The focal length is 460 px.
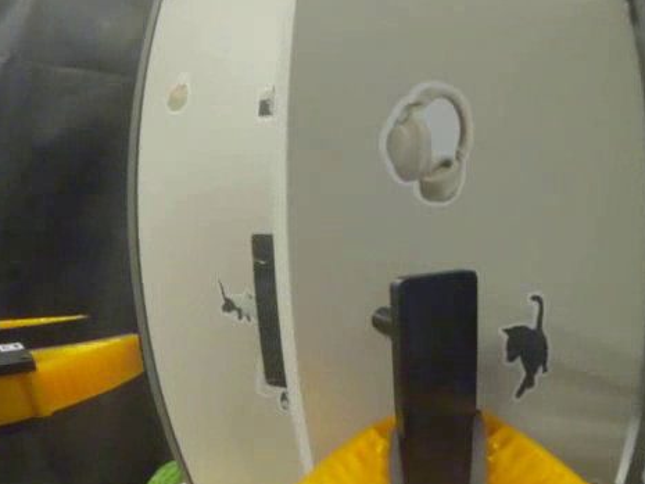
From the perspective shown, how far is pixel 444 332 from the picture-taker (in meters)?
0.12

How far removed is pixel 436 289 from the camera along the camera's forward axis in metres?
0.12

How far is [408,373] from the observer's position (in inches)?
4.49

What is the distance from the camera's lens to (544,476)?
0.283ft

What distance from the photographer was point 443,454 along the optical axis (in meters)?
0.11

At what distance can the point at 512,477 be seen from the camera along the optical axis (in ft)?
0.29

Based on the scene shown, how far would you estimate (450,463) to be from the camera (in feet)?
0.37
